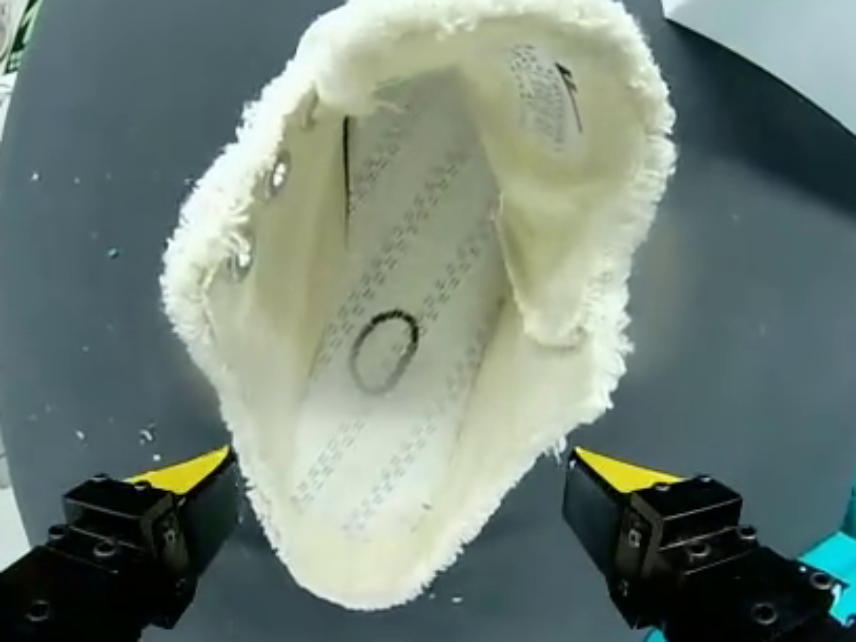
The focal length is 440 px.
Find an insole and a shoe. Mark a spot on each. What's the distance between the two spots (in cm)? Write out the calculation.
Insole: at (406, 335), depth ≈ 16.4 cm
Shoe: at (400, 257), depth ≈ 16.2 cm
Offset in the image plane ≈ 2.9 cm
Depth offset = 16.4 - 16.2 = 0.2 cm
Total distance = sqrt(offset in the image plane^2 + depth offset^2) = sqrt(2.9^2 + 0.2^2) = 2.9 cm
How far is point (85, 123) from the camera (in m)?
0.15
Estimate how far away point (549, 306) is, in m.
0.09
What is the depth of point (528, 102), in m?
0.09
